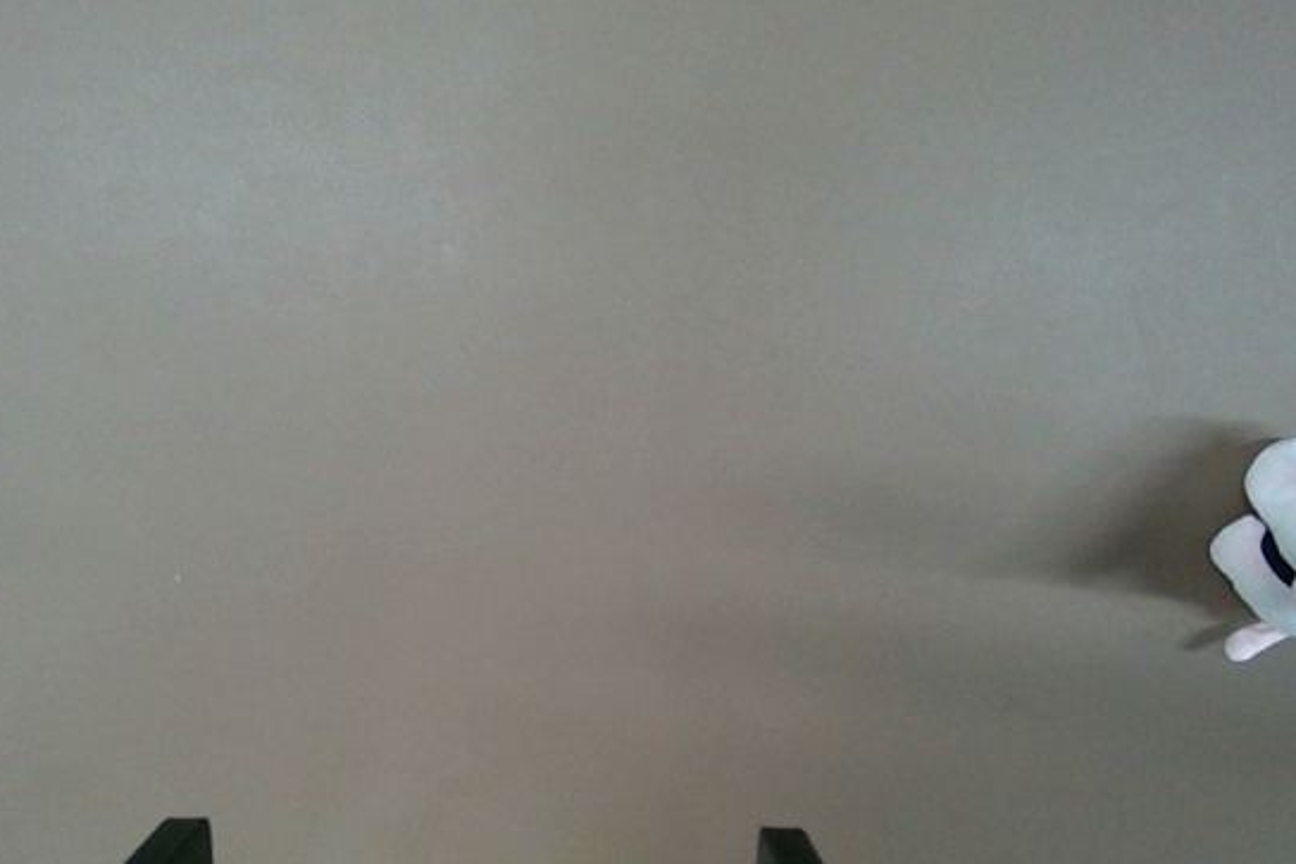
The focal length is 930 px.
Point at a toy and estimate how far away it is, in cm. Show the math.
Position in the image: (1254, 548)
Edge pixels: (1254, 462), (1254, 655)
Span in pixels = 655 - 462 = 193 px
Physical span ≈ 12.4 cm
Distance from the camera = focal length × physical span / span in pixels = 930 × 12.4 / 193 = 59.8 cm
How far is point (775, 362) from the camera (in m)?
0.588
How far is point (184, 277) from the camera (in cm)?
59.6
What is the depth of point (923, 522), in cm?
60.6
